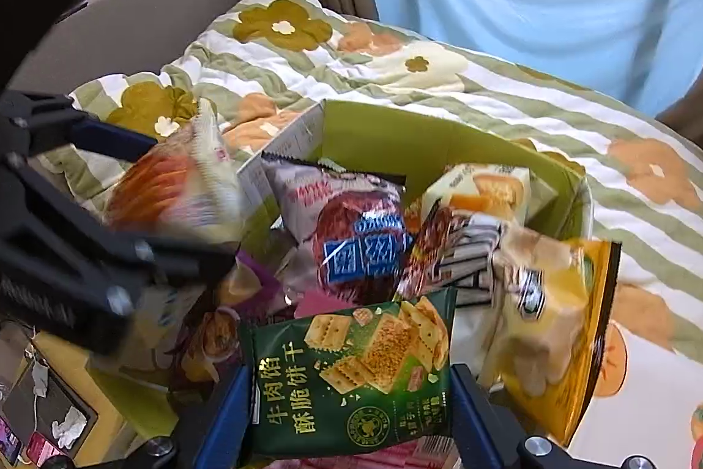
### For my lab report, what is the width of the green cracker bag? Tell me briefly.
Around 61 millimetres across.

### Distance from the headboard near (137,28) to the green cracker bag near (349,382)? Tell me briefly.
Looks like 1246 millimetres.

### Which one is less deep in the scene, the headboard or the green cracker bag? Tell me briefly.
The green cracker bag, by the look of it.

